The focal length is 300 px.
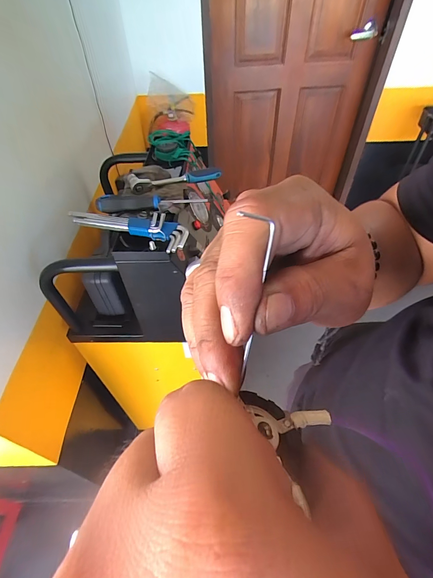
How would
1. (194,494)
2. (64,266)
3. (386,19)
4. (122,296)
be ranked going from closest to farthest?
(194,494), (64,266), (122,296), (386,19)

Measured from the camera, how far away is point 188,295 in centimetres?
13.5

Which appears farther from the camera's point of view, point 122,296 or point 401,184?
point 122,296

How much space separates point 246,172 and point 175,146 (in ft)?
3.802

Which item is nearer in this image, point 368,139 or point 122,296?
point 122,296

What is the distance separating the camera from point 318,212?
0.127 m

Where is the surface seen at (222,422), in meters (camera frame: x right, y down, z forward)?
(0.001, 0.031, 0.070)

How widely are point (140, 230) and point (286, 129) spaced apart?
4.743 ft

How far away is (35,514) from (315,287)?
1.327m

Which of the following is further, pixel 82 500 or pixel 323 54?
pixel 323 54

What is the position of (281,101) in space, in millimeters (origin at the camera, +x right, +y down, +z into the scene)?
(317, -908, 1460)

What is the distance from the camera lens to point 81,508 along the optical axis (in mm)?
1099

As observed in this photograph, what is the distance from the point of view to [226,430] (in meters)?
0.067

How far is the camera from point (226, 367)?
0.110m

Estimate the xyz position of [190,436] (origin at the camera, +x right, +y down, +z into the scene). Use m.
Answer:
(-0.006, 0.033, 0.066)

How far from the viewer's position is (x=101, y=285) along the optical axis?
607 millimetres

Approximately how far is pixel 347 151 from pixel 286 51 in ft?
2.104

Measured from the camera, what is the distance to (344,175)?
5.775ft

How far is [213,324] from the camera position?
11.4 centimetres

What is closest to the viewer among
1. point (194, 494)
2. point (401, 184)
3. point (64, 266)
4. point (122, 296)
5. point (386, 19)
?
point (194, 494)

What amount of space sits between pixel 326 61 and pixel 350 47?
0.357 ft

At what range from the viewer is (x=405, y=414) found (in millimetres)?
236

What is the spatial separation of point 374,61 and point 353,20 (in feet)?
0.680
